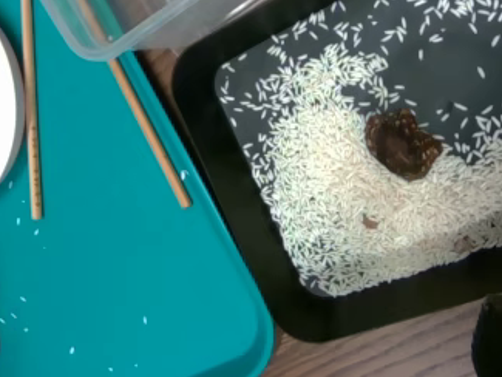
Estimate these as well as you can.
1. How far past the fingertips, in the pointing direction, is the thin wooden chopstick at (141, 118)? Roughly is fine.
25 centimeters.
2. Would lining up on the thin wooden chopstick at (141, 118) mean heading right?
No.
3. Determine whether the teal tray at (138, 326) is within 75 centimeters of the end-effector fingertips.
Yes.
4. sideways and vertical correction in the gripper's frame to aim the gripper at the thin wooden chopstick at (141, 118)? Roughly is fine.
Left by 7 centimeters and down by 6 centimeters.
